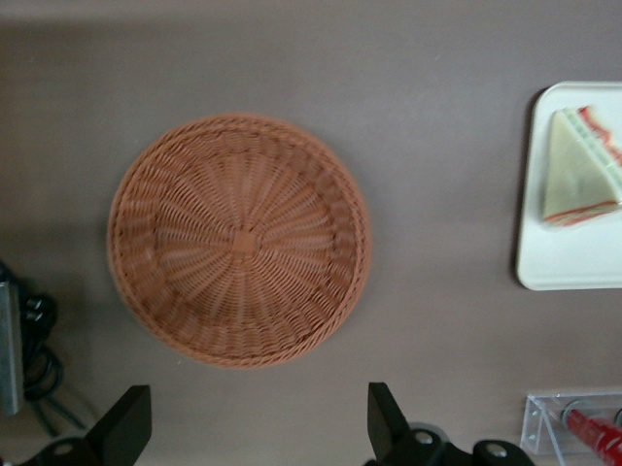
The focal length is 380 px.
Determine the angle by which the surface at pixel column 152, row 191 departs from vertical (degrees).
27

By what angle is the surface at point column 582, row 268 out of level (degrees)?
2

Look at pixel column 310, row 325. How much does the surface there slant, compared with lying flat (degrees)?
60

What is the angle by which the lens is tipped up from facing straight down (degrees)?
11

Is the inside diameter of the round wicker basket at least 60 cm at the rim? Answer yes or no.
no

